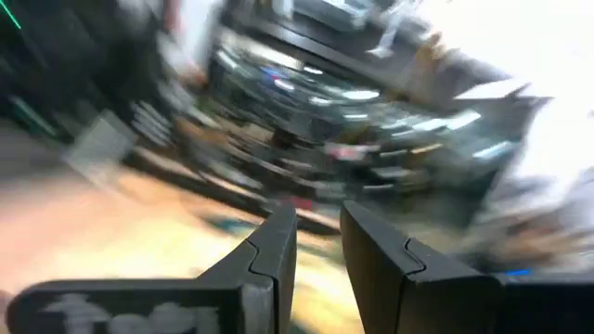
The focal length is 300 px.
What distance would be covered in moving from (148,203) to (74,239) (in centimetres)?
19.1

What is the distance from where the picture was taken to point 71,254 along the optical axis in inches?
15.81

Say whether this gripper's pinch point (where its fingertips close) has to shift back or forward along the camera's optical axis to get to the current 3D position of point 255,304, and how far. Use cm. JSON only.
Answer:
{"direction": "back", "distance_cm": 6.9}

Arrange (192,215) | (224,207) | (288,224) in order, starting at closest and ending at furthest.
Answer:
(288,224), (192,215), (224,207)

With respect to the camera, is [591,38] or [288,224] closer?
[288,224]

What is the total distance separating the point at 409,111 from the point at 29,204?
5.690 ft

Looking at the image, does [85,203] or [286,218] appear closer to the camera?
[286,218]

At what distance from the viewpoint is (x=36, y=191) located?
1.775 feet

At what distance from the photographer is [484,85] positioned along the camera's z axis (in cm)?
169.6

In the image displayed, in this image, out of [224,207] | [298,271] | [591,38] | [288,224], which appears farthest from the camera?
[591,38]

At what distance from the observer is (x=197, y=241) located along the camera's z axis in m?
0.534

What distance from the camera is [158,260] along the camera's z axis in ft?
1.469

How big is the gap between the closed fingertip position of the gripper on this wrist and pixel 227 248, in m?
0.472

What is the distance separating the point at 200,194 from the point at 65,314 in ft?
2.493

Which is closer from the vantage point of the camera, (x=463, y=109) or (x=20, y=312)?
(x=20, y=312)

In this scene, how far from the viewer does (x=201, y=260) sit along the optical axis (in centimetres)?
48.0

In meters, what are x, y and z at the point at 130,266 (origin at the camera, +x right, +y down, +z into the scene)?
(-0.230, 0.143, 0.415)

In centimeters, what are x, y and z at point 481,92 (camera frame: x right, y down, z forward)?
(106.1, -41.0, 169.8)

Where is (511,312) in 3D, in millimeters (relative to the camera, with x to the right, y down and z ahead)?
(25, 17, 35)

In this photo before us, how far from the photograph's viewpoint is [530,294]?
0.034 m

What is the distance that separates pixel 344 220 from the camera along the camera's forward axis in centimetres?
9.7

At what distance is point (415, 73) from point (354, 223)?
186.5 cm

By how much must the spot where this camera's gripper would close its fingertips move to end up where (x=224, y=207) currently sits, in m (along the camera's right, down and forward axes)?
(-0.182, 0.085, 0.614)

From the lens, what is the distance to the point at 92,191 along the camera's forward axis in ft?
1.980

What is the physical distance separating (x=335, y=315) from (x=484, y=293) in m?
0.461

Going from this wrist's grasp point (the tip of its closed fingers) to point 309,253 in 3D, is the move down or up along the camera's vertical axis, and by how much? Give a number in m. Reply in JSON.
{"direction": "down", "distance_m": 0.165}

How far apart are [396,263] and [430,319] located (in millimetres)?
13
